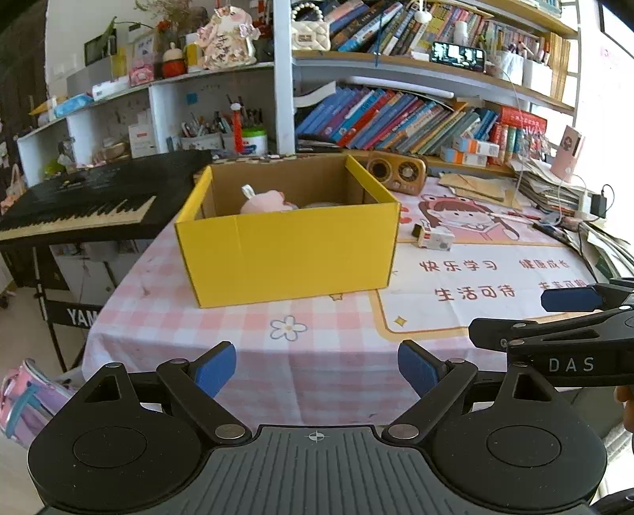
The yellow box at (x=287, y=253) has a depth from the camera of thirty-two centimetres.
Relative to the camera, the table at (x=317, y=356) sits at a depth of thirty centimetres.
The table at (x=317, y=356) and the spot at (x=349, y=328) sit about five centimetres from each other.
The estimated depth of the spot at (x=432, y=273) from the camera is forty centimetres.
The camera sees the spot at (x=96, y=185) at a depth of sixty-five centimetres.
